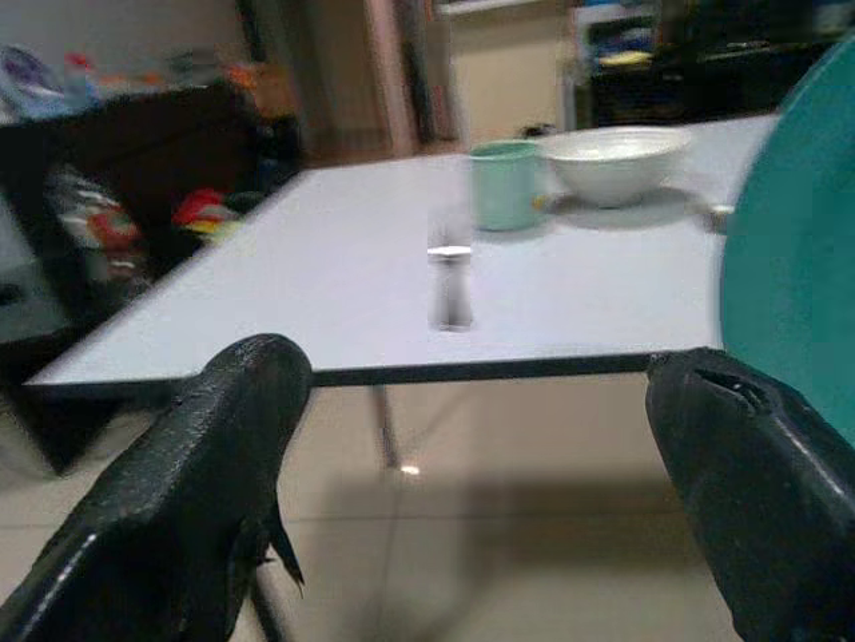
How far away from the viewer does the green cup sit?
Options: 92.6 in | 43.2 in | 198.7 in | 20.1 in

20.1 in

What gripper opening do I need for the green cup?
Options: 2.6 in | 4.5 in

2.6 in

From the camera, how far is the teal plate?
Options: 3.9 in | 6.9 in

6.9 in

